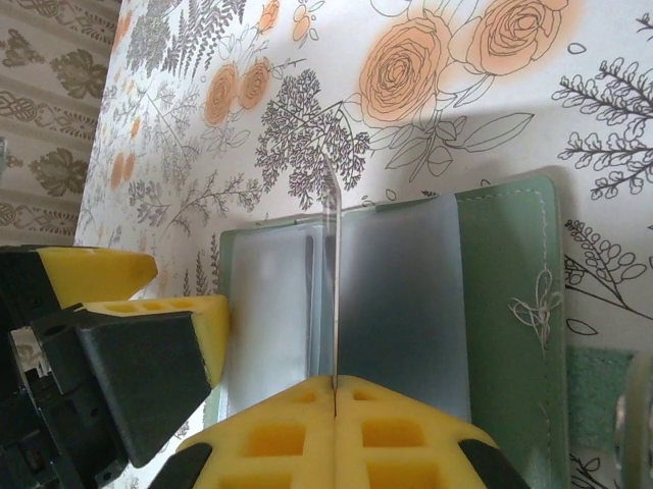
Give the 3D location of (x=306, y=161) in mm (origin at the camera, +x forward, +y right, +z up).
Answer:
(177, -10, 37)

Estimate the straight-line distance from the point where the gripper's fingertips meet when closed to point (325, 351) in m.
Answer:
0.056

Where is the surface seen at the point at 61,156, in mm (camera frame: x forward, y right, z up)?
(556, -378, 124)

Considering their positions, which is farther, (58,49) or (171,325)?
(58,49)

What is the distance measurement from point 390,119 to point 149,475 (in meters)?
0.259

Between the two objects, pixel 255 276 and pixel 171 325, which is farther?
pixel 255 276

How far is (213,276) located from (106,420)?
3.85 inches

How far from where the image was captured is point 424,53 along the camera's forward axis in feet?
0.451

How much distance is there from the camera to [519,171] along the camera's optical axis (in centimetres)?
10.8

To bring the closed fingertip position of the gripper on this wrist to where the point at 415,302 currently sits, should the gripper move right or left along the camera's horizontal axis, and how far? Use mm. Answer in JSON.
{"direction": "right", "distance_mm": 25}

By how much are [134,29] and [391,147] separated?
44.3cm

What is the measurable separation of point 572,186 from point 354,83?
96mm

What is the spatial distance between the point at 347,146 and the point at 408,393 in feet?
0.310

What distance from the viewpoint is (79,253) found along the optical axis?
8.96 inches

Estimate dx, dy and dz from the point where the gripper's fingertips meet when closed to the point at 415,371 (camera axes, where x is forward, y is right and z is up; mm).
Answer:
(26, 25, -3)

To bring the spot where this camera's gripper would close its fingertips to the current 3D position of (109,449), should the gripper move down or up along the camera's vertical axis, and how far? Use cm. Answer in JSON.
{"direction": "down", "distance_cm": 3.8}

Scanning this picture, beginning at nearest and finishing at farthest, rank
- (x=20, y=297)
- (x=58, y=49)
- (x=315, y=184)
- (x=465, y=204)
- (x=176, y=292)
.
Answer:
(x=465, y=204)
(x=315, y=184)
(x=20, y=297)
(x=176, y=292)
(x=58, y=49)

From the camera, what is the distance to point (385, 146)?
0.145 m

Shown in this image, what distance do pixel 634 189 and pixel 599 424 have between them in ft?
0.173

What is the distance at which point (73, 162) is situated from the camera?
0.567 m

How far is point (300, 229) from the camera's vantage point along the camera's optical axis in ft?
0.563

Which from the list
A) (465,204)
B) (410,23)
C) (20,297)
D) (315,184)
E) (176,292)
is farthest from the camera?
(176,292)

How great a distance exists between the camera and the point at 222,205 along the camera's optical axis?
0.229m

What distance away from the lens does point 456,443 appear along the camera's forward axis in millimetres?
62

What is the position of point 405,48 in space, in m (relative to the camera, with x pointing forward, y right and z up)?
(0.144, 0.028, 0.071)

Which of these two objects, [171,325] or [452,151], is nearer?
[452,151]

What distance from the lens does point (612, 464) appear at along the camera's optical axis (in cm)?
8.4
